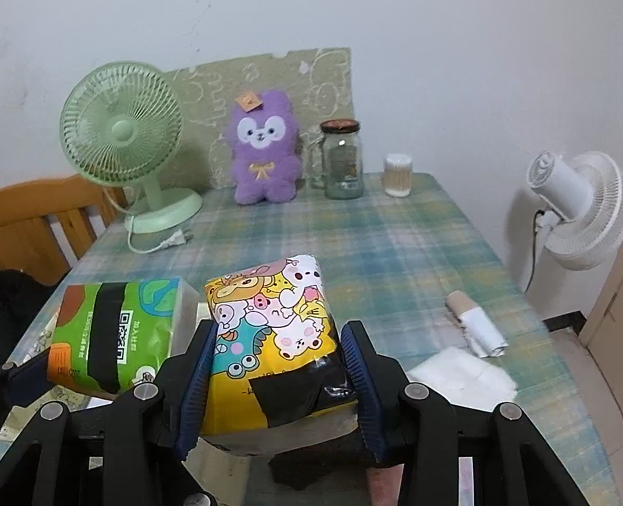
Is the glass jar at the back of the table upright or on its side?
Upright, with its lid on

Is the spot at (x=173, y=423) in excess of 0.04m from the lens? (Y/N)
Y

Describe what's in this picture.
Robot gripper fingers are around a yellow cartoon-printed pack over a plaid-covered table, with a green pack, a purple plush toy, a glass jar and two fans also in view.

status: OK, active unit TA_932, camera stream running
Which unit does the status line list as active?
The active unit is TA_932.

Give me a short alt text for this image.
Black gripper at a yellow cartoon-print pack above a plaid tablecloth.

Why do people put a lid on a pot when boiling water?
The lid traps heat and steam, so the water boils faster and uses less energy.

